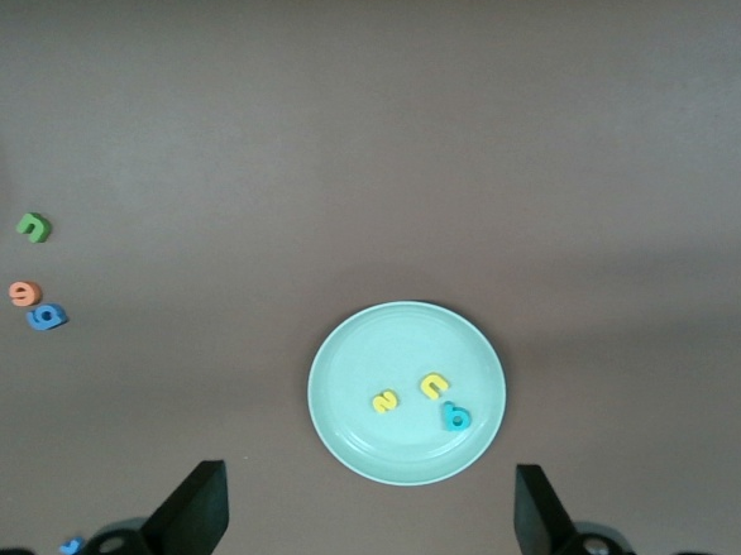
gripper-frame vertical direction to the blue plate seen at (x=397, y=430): down
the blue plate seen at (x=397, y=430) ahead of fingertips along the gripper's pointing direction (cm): 34.5
